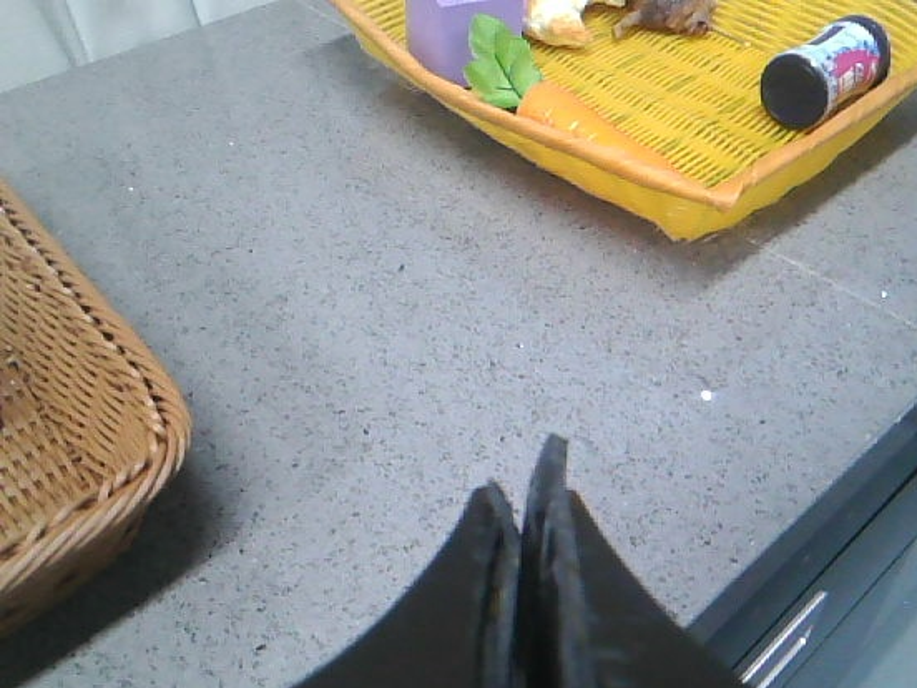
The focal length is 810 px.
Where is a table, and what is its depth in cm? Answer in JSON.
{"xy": [417, 318], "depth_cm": 41.9}
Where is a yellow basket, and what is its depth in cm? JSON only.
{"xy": [698, 185], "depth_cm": 37.2}
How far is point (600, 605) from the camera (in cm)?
8.6
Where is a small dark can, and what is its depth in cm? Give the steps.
Pixel: (823, 68)
Opposite edges: (768, 110), (882, 30)
Apparent size = sqrt((882 - 768)^2 + (110 - 30)^2) = 139 px
Physical size ≈ 8.4 cm
Distance = focal length * physical size / apparent size = 810 * 8.4 / 139 = 48.9 cm
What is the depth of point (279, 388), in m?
0.388
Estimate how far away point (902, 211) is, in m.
0.464
